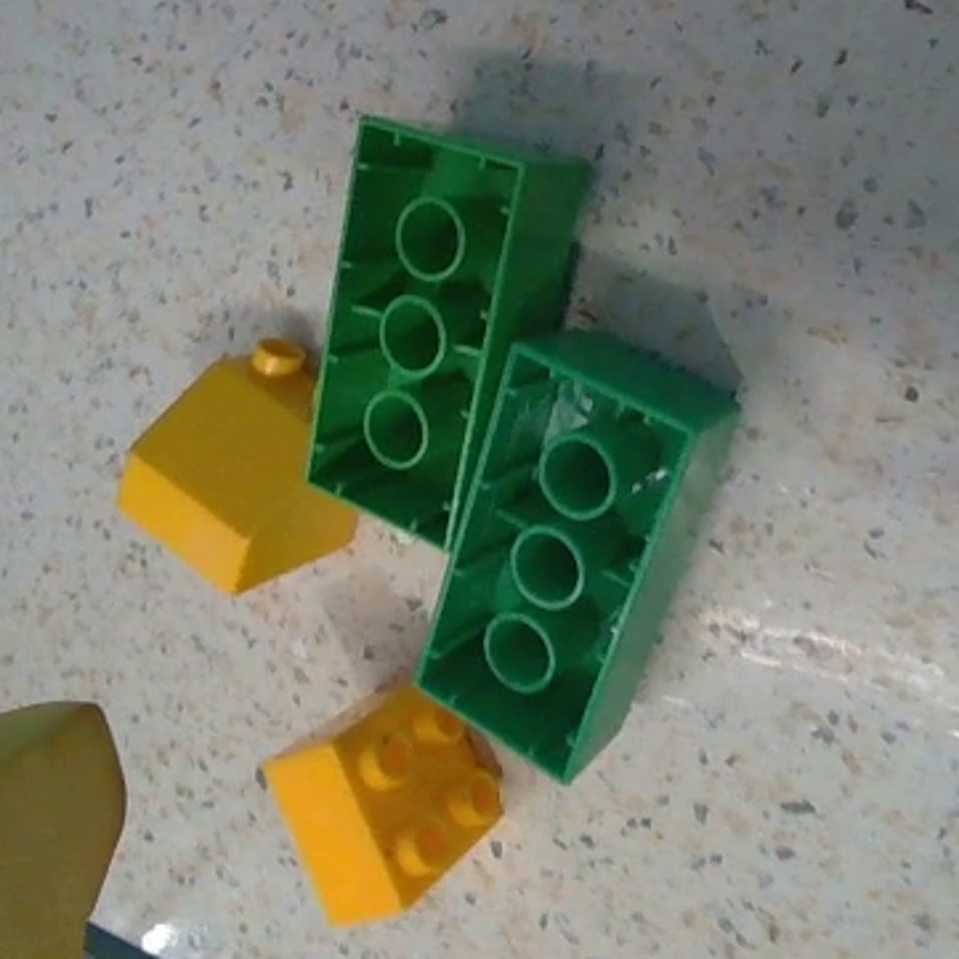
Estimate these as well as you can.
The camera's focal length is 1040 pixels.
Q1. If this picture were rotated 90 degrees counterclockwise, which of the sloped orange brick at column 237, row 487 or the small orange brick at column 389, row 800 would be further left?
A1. the sloped orange brick

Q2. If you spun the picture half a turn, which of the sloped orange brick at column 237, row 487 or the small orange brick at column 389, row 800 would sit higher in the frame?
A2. the small orange brick

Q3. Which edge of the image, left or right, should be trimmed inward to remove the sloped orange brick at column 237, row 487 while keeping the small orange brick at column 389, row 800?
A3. left

